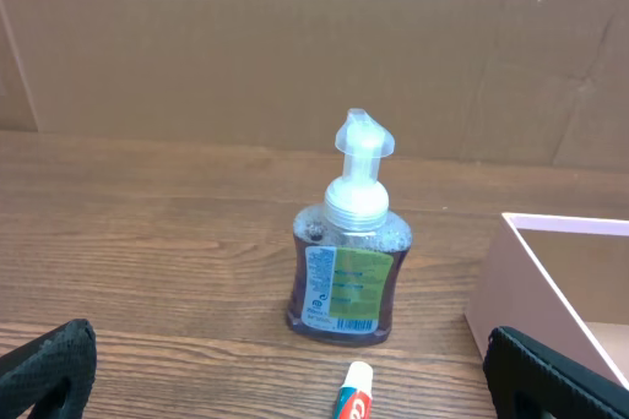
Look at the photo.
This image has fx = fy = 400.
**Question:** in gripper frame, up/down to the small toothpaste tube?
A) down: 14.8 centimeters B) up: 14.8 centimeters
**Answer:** A)

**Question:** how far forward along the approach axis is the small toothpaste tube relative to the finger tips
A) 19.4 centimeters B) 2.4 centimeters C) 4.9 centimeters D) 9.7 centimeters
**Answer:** D)

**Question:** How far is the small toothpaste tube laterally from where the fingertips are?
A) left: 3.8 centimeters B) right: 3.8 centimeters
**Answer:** B)

